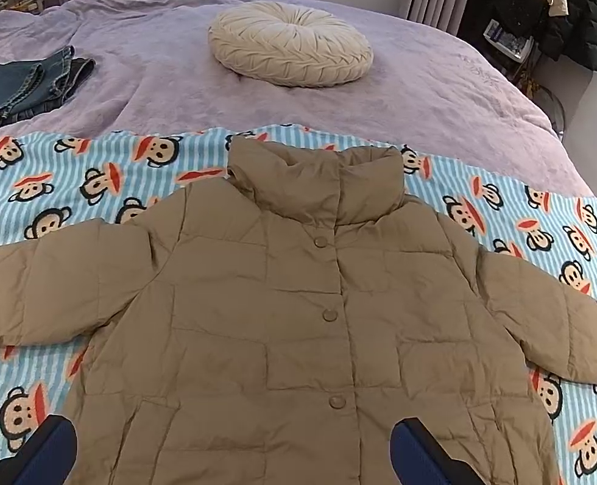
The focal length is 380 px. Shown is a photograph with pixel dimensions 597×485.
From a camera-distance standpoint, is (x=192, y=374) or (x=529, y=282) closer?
(x=192, y=374)

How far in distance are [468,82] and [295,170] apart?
2.580 feet

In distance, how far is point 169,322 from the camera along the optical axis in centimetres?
36.1

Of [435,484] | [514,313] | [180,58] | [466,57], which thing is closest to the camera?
[435,484]

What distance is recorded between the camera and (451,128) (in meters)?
0.747

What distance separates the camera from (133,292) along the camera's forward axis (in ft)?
1.235

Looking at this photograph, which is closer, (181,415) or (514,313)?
(181,415)

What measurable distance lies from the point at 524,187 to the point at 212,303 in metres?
0.642

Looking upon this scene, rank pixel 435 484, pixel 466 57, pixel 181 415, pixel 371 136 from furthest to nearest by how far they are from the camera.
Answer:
1. pixel 466 57
2. pixel 371 136
3. pixel 181 415
4. pixel 435 484

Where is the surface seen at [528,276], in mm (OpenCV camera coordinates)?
(355, 34, 498)

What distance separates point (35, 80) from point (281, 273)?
746 millimetres

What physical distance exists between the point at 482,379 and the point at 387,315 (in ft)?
0.453

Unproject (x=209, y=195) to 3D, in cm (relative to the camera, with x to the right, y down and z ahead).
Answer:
(-11.0, -6.1, 46.6)

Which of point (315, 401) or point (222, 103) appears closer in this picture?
point (315, 401)

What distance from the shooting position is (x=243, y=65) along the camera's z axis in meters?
0.722

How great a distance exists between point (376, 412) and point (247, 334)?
154mm

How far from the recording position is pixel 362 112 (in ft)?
2.348

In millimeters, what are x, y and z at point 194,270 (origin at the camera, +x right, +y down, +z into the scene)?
(-116, 31, 408)

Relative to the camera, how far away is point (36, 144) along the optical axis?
512 mm

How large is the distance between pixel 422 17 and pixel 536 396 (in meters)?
1.747

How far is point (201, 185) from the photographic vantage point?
0.475 metres

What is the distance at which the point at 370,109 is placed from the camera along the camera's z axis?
0.726 m

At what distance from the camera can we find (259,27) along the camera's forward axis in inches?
27.40
